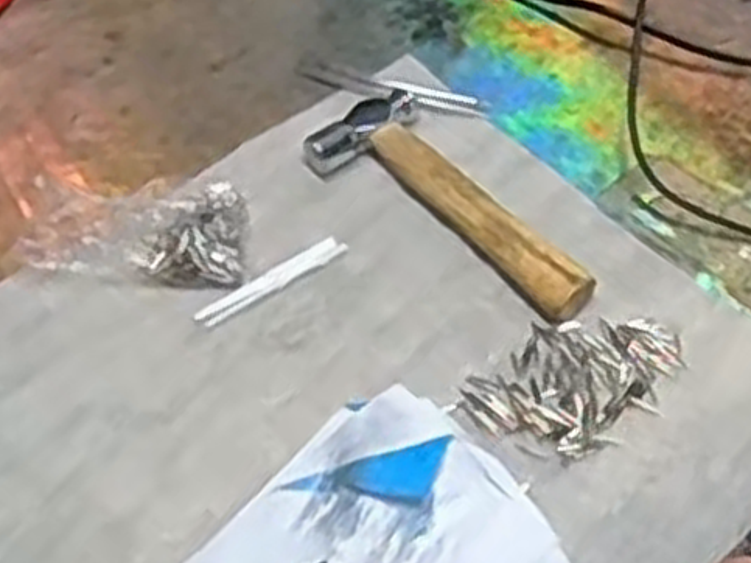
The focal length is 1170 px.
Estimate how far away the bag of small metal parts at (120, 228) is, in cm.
53.3
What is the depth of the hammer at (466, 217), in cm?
54.5
